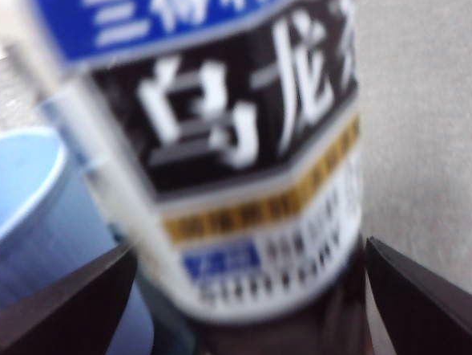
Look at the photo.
The up/down offset of the blue cup near (47, 229) from the tool axis, in the end effector's frame, is 1.1 centimeters up.
For the fingers to line up with the blue cup near (47, 229), the hand should shift 6.6 centimeters to the left.
